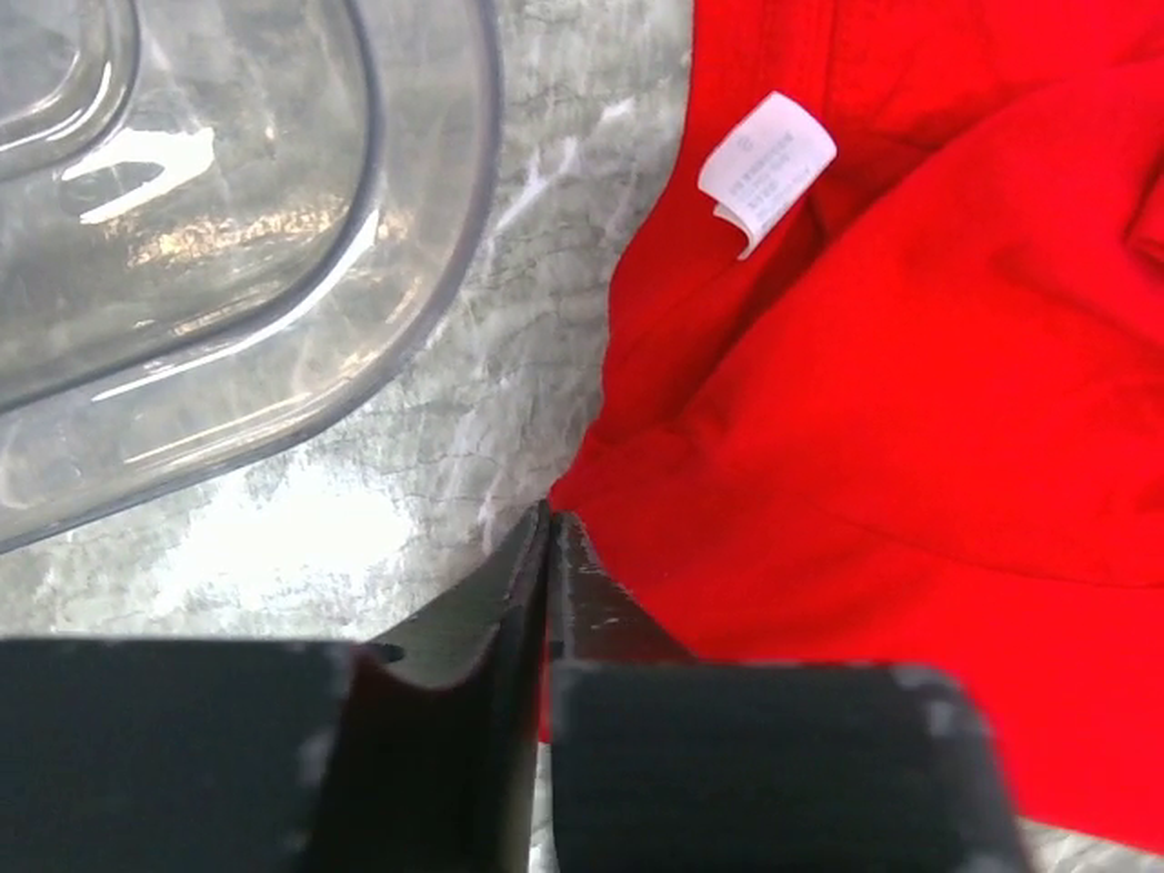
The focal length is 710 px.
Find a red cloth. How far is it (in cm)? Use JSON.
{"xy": [875, 441], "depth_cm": 17.3}
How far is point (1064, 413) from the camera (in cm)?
18.1
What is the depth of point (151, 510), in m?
0.172
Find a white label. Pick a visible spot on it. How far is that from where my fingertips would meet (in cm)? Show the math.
Where the fingertips would meet: at (551, 526), depth: about 14.9 cm
White label: at (777, 150), depth: about 14.1 cm
Ahead = object depth - fingertip depth = 14.1 - 14.9 = -0.8 cm
Right of the fingertips: about 4.5 cm
Down from the fingertips: about -7.6 cm
Total distance = sqrt(ahead^2 + right^2 + down^2) = sqrt((-0.8)^2 + 4.5^2 + (-7.6)^2) = 8.9 cm
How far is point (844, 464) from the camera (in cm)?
17.4
